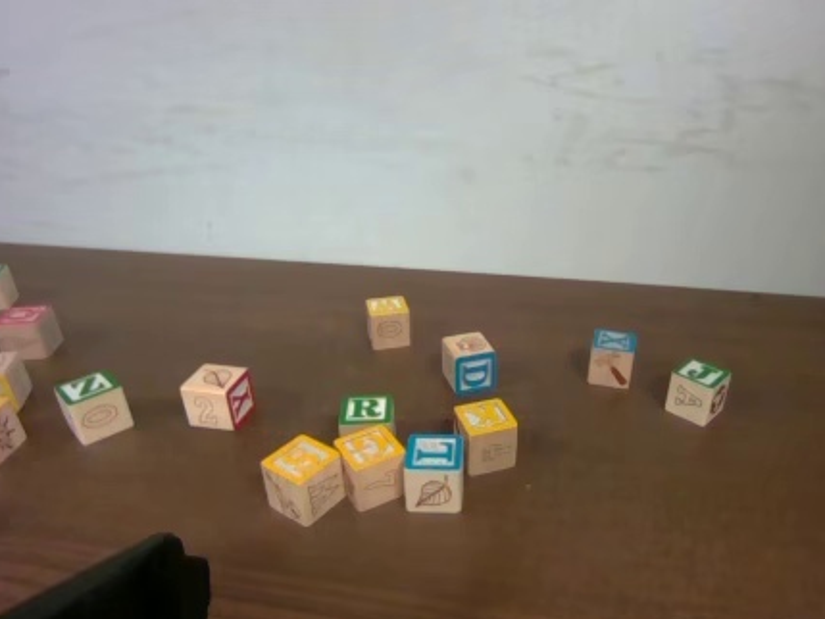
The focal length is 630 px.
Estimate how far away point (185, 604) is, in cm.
8.8
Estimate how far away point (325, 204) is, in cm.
62.3
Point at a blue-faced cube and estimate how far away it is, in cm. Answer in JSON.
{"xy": [435, 450], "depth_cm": 34.0}
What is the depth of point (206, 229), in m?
0.648
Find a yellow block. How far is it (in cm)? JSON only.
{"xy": [487, 416], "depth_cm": 36.9}
